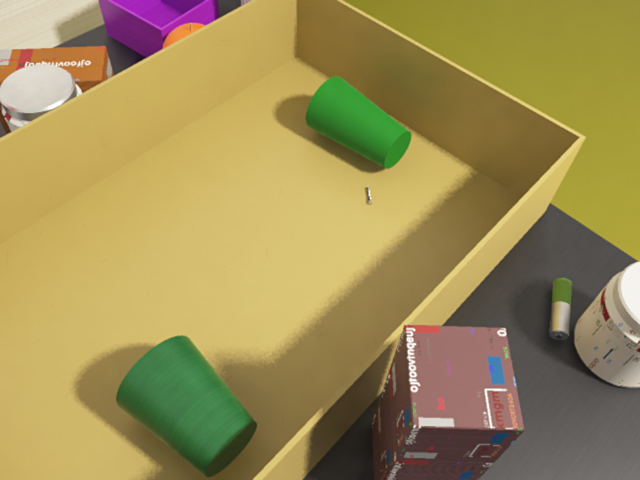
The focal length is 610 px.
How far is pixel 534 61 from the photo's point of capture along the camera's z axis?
1.945 m

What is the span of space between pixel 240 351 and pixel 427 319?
182 millimetres

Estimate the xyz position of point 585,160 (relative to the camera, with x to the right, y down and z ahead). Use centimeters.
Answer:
(73.5, -22.0, 169.5)

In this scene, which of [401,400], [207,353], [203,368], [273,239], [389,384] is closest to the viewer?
[401,400]

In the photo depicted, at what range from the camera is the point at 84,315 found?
60.1 centimetres

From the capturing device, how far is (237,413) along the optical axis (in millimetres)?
487

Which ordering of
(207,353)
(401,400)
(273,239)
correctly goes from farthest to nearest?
(273,239), (207,353), (401,400)

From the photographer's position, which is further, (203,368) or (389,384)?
(203,368)

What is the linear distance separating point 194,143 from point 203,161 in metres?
0.033

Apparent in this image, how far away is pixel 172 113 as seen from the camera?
2.394 ft

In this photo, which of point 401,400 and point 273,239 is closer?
point 401,400

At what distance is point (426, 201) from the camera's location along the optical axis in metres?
0.709

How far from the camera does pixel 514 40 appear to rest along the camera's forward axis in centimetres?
200.5

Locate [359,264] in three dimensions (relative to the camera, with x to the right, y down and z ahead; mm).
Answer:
(42, 26, 653)

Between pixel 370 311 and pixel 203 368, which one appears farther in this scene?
pixel 370 311

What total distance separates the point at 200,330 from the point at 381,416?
203mm

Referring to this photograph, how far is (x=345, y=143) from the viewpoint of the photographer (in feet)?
2.358

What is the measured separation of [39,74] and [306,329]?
0.390 m

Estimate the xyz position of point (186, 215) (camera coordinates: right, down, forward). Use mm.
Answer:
(-148, -27, 680)

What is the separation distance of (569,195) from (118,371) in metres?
1.366

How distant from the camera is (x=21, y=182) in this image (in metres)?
0.619

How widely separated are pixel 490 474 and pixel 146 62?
52.9 centimetres

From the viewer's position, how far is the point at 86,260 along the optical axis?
0.639m
